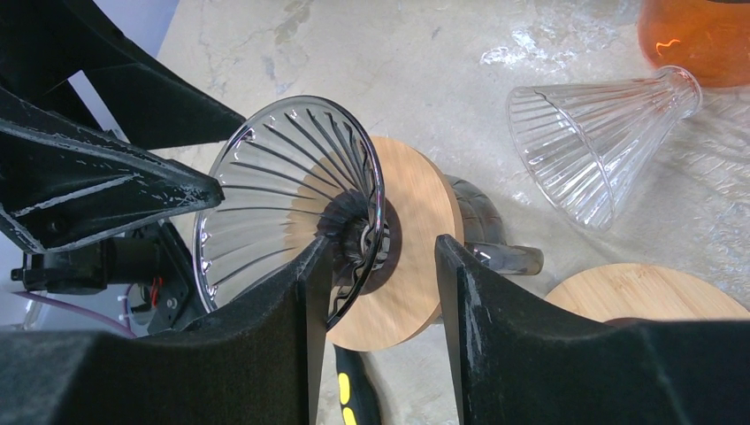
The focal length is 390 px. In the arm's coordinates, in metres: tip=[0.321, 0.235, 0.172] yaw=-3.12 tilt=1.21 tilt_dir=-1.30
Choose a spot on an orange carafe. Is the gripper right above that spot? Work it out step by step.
Orange carafe: at (693, 31)
Going straight down, the gripper lands at: (432, 298)
Error right in the picture: about 0.135 m
Error up in the picture: about 0.135 m
Picture right, in the arm's axes = (cos(yaw), sin(yaw)) = (cos(-3.12), sin(-3.12)) = (-1.000, -0.022)
Picture up, in the arm's axes = (-sin(yaw), cos(yaw)) = (0.022, -1.000)
Move = error right * picture right + error up * picture up = 0.135 * (-1.000, -0.022) + 0.135 * (0.022, -1.000) = (-0.132, -0.138) m
Target = tip + move = (0.321, 0.235) + (-0.132, -0.138) = (0.189, 0.097) m
Distance to move = sqrt((-0.132)^2 + (-0.138)^2) = 0.191 m
Lined up (within 0.02 m)? 0.191 >= 0.02, so no
